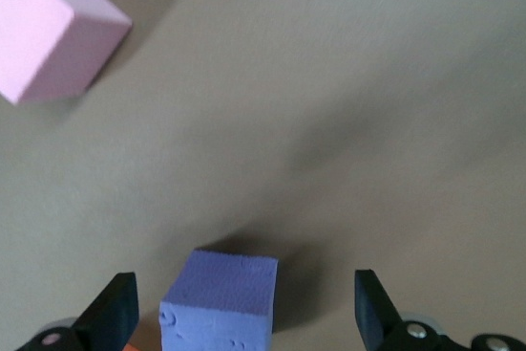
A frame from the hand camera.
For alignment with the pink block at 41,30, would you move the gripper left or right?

left

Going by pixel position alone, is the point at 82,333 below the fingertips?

yes

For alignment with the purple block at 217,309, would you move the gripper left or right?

left

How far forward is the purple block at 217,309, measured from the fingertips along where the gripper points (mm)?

about 21 millimeters

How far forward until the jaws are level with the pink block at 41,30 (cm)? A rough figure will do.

about 2 centimeters

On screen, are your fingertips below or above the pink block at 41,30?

below

